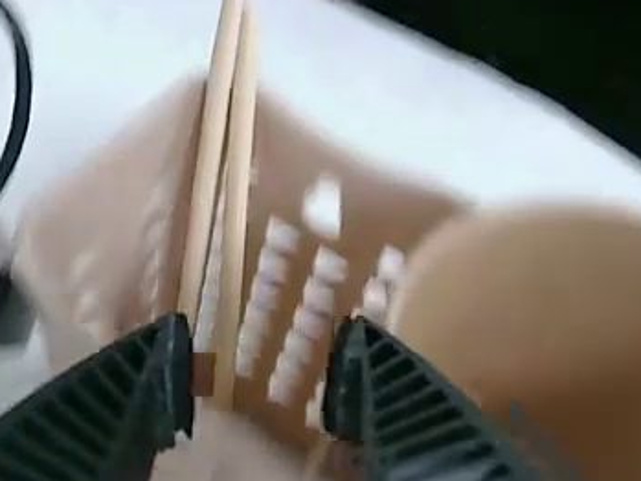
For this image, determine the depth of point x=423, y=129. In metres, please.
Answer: 0.423 metres.
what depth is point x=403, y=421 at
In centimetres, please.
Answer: About 10.4 centimetres.
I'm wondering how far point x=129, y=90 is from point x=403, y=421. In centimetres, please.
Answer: Somewhere around 33.5 centimetres.
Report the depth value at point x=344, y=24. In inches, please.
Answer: Around 18.0 inches.
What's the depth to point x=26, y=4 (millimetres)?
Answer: Maybe 428 millimetres.
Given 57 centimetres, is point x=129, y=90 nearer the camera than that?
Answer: yes
